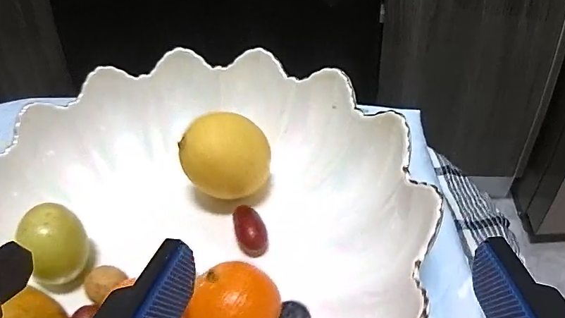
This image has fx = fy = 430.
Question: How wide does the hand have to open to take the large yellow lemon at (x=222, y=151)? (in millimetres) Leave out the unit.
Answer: 56

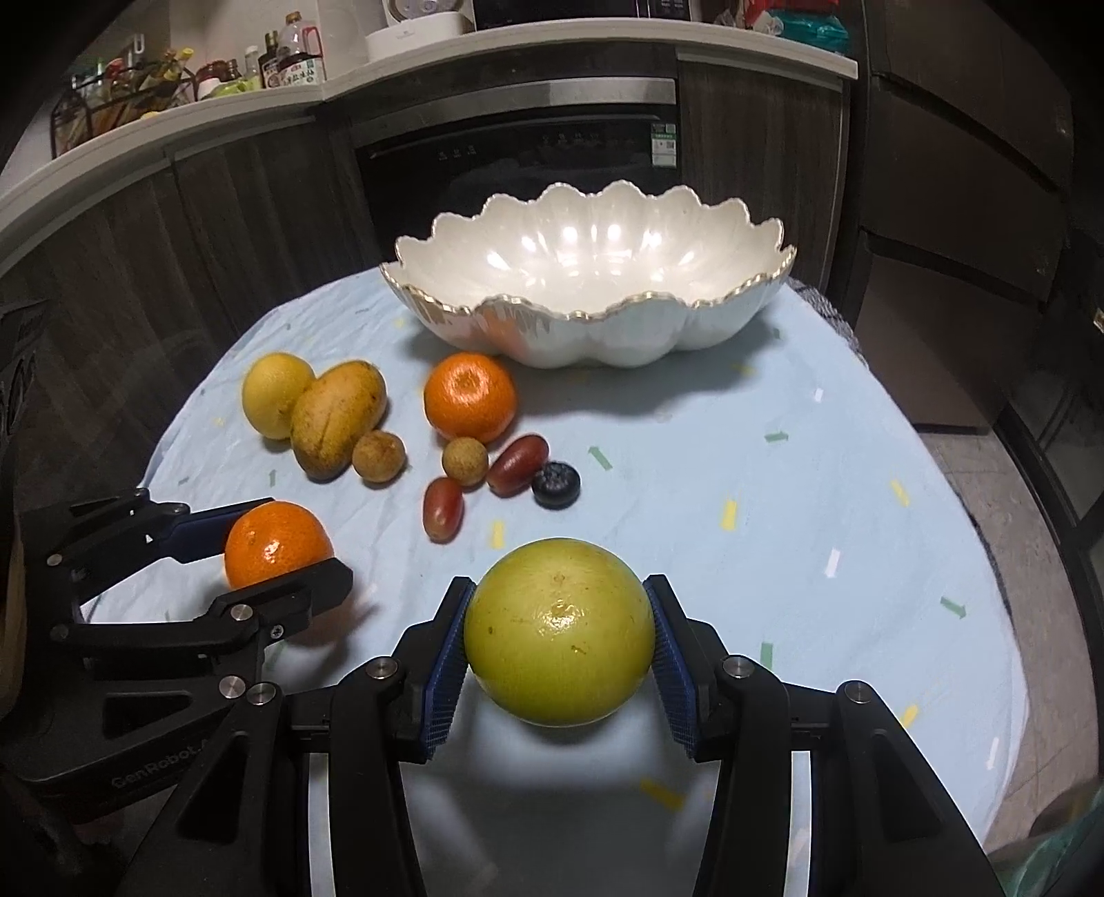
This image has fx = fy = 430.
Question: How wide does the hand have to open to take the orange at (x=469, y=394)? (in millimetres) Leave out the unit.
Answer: 47

